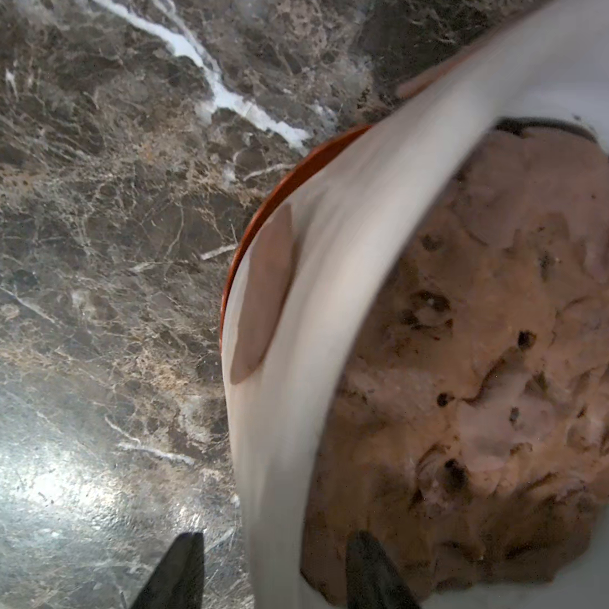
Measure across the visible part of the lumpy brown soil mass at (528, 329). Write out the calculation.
Real span ~ 17.7 cm
Edge pixels: (439, 588), (594, 142)
Span in pixels = sqrt((594 - 439)**2 + (588 - 142)**2) = 472 px
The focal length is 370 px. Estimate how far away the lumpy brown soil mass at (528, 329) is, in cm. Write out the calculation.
Distance from the camera = focal length * real span / span in pixels = 370 * 17.7 / 472 = 13.9 cm
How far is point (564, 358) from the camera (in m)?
0.140
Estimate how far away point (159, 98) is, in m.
0.197
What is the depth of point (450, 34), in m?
0.222
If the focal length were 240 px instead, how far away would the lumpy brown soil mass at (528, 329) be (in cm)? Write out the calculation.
Distance from the camera = focal length * real span / span in pixels = 240 * 17.7 / 472 = 9.0 cm
